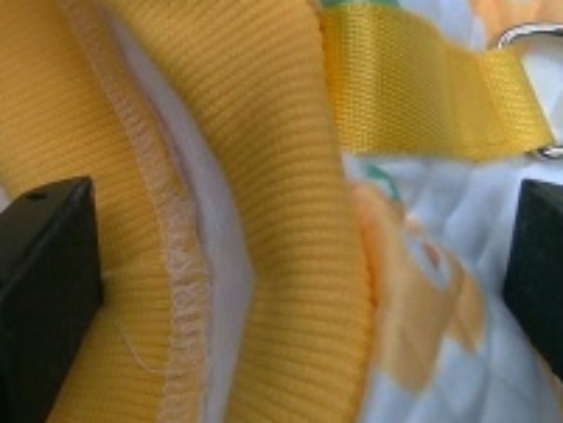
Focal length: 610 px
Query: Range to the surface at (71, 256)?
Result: 7.8 cm.
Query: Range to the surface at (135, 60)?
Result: 9.5 cm.
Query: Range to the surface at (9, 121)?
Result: 9.8 cm.
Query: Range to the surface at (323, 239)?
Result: 6.8 cm.
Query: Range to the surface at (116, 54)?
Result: 9.7 cm.
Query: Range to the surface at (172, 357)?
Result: 8.7 cm.
